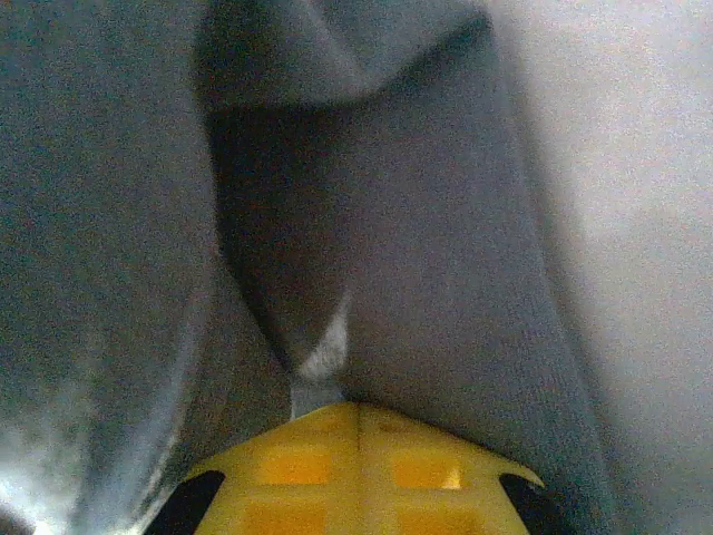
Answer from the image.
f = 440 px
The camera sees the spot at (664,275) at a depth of six centimetres.
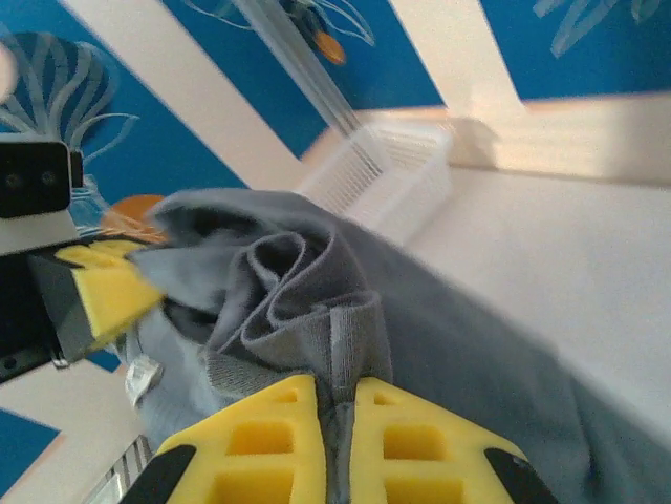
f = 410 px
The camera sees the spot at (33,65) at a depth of fifty-six centimetres.
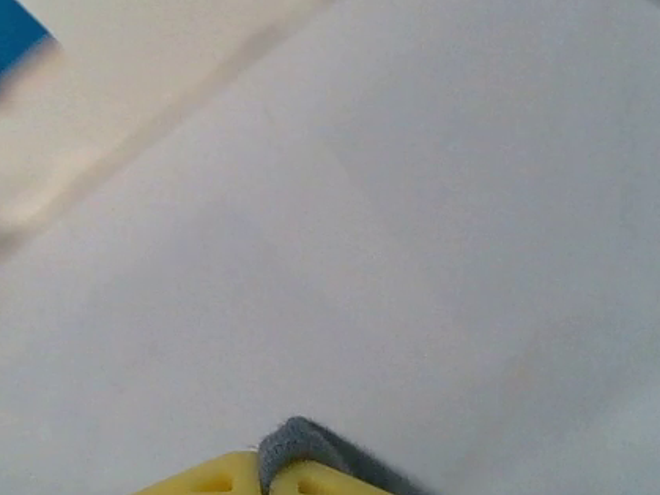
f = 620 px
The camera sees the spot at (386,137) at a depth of forty-five centimetres.
